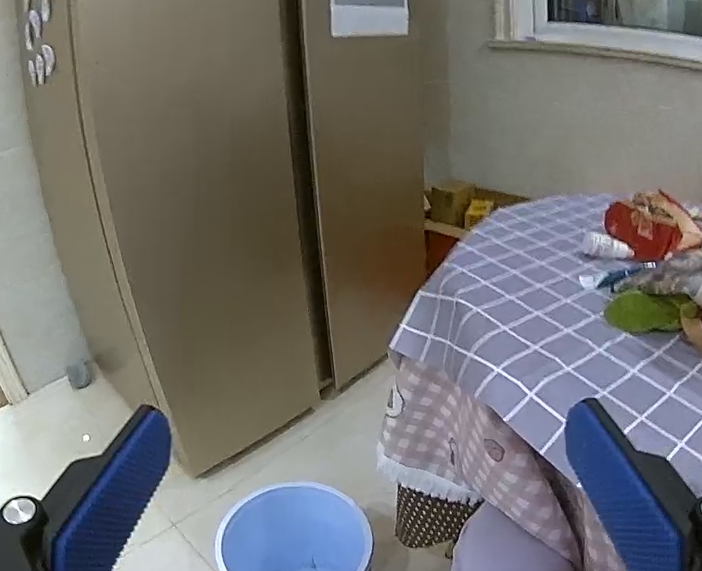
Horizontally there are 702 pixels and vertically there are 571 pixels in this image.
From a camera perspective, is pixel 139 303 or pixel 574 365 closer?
pixel 574 365

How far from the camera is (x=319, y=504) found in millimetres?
762

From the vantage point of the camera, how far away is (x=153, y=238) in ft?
2.678

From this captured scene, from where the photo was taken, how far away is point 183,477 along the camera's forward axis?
3.551 ft

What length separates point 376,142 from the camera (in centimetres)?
116.8

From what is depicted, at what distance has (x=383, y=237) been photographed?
4.270ft

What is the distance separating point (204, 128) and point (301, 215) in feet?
1.118

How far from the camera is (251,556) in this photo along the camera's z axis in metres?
0.750

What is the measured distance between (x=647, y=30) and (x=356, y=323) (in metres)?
1.300

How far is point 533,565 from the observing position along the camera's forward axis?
355mm

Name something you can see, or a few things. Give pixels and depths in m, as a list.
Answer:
- round table [557,343]: 0.335 m
- light blue bin [295,558]: 0.828 m
- tall gold fridge [219,98]: 0.827 m

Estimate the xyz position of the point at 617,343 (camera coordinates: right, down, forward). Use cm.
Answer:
(20.2, 4.6, 32.6)

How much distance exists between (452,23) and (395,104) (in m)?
0.597

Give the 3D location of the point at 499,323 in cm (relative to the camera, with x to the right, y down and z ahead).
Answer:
(11.6, 3.0, 36.5)

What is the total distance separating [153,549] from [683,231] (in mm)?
1113

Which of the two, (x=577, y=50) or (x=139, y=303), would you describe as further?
(x=577, y=50)

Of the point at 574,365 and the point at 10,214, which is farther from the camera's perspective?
the point at 10,214

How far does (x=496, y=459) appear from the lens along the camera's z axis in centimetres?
38.0
